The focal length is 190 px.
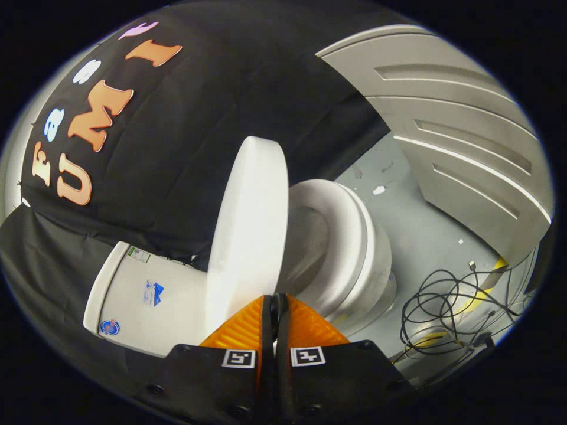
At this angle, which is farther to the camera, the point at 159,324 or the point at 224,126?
the point at 224,126

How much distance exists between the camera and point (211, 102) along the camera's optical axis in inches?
25.29

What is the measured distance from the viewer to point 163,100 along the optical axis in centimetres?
56.8

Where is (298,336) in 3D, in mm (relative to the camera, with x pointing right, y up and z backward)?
(9, -72, -79)

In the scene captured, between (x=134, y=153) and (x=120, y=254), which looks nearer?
(x=120, y=254)

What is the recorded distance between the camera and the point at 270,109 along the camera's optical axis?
2.363 ft

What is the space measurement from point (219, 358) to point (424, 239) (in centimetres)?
48.4

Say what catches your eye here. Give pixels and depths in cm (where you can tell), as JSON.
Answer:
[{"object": "tank", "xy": [150, 295], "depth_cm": 33.7}, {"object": "grey panelled door", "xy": [469, 136]}, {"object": "grey floor", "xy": [422, 236], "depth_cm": 38.1}, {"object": "seat", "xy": [348, 230]}]

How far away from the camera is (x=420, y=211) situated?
421mm

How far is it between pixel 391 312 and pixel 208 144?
36.17 inches

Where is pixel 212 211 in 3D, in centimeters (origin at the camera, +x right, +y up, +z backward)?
(-36.1, 0.8, -94.5)

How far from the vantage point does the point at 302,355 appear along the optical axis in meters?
0.059

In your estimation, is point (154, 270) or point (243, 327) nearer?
point (243, 327)

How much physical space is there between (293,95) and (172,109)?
1.725 ft

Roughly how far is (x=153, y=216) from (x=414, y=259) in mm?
1138

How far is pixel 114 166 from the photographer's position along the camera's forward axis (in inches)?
25.69

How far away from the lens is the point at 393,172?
0.575 metres

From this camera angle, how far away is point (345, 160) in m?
0.867
